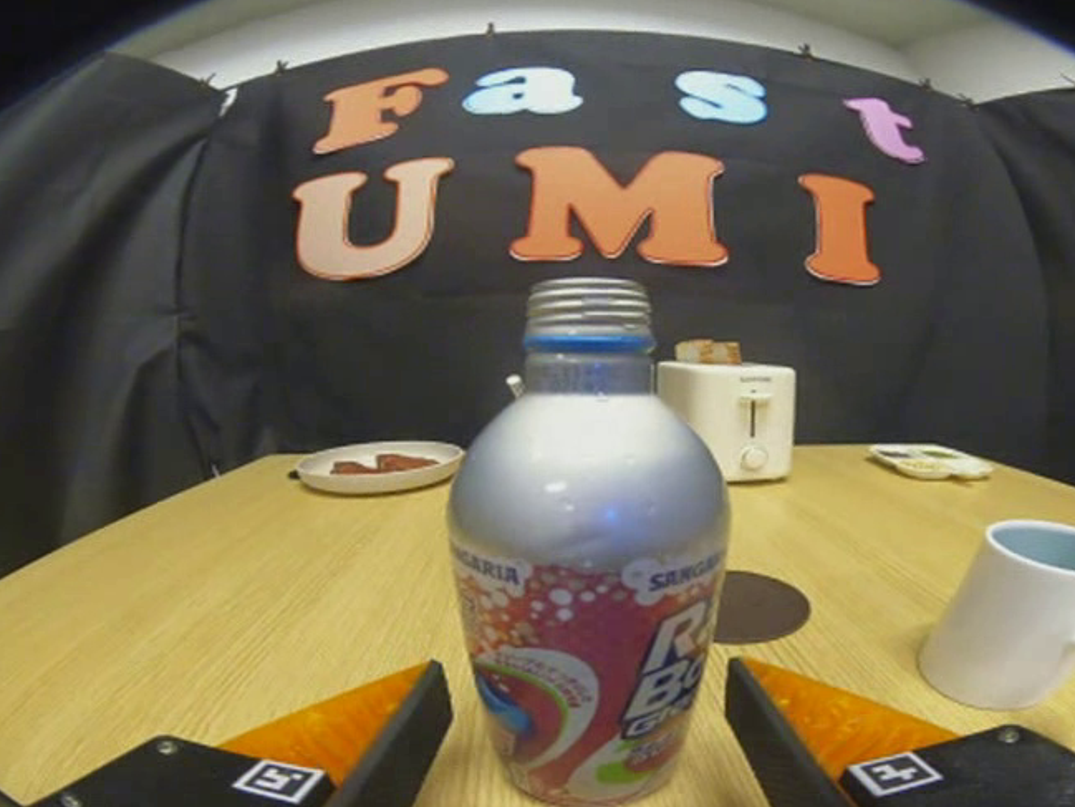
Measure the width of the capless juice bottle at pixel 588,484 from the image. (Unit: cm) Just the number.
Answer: 5.7
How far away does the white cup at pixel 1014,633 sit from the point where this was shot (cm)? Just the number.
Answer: 13.0
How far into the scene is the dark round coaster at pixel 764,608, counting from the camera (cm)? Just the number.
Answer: 24.8
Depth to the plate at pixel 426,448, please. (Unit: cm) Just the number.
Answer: 59.4
